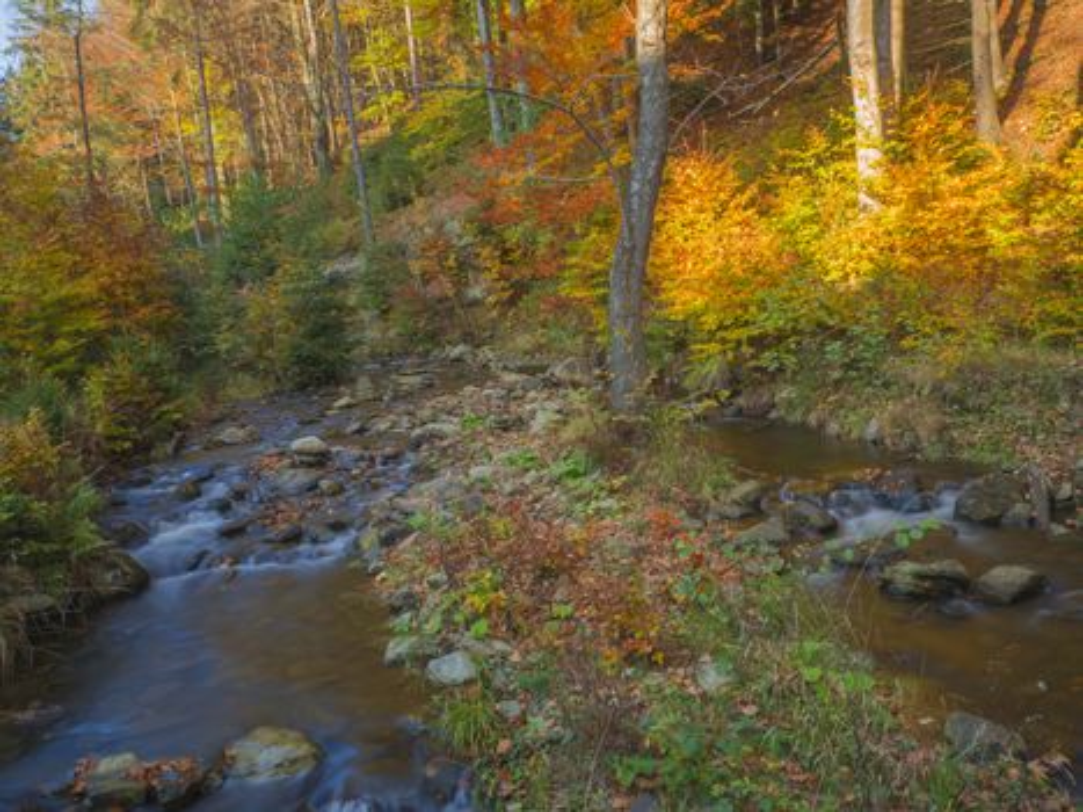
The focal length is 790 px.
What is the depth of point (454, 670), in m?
5.090
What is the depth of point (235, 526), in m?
8.457
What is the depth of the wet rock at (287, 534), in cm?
809.0
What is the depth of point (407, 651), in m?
5.559
